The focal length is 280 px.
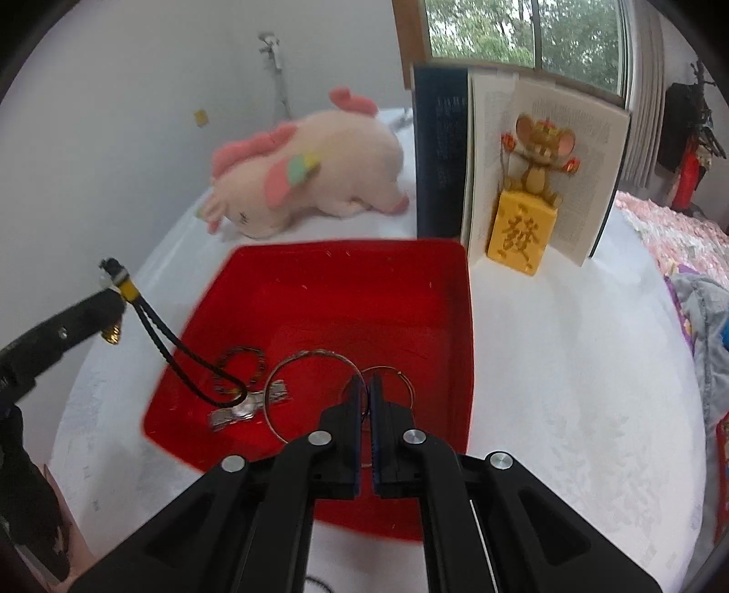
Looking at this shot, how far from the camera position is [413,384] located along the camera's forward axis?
0.233m

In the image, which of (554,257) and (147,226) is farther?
(147,226)

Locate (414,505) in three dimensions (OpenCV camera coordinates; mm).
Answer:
(38, 145, 170)

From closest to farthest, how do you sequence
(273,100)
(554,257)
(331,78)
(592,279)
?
(592,279) < (554,257) < (331,78) < (273,100)

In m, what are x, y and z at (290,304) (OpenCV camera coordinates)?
(-0.085, -0.008, 0.317)

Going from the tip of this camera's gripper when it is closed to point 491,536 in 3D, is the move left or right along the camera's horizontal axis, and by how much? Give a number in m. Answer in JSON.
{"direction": "right", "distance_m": 0.032}

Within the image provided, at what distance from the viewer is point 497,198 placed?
0.265 metres

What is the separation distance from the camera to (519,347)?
23.3 centimetres

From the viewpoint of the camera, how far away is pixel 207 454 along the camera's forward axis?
188mm

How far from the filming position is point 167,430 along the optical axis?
7.74 inches

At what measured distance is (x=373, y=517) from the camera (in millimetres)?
169

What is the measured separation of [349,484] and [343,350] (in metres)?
0.202

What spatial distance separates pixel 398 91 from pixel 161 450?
1.825 m

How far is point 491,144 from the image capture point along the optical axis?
20.7 centimetres

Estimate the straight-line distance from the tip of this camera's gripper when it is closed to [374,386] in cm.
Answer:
1.9

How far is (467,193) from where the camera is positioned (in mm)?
230

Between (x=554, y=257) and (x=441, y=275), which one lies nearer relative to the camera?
(x=441, y=275)

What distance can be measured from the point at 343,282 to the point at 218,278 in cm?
13.9

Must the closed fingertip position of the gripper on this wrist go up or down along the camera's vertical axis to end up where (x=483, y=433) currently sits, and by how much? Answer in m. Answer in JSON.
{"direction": "down", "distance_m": 0.061}

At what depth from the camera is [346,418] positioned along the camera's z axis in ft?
0.303

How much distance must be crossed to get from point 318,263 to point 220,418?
189mm

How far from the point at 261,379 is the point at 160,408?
108 mm

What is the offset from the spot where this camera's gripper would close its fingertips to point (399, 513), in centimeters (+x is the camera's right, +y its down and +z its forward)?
(2.6, 11.3, 3.8)

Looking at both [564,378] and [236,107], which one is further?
[236,107]

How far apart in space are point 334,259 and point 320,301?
5.4 centimetres

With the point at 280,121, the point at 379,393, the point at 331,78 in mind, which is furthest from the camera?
the point at 280,121

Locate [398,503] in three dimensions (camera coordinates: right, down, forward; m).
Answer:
(0.026, 0.144, 0.174)
